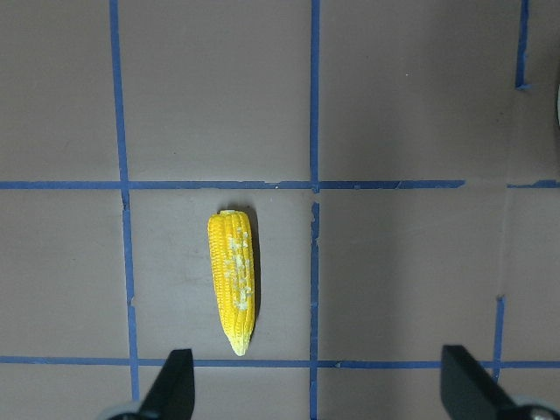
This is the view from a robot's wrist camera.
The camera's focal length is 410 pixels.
Question: The corn @ (x=230, y=242) — how wide is it in reality (centimeters)?
Answer: about 5 cm

Question: Please estimate the real-world length of the corn @ (x=230, y=242), taking its longest visible dimension. I need it in centimeters.
Answer: about 18 cm

Question: What's the distance from my viewpoint to the corn @ (x=230, y=242) (centimeters)?
Answer: about 47 cm

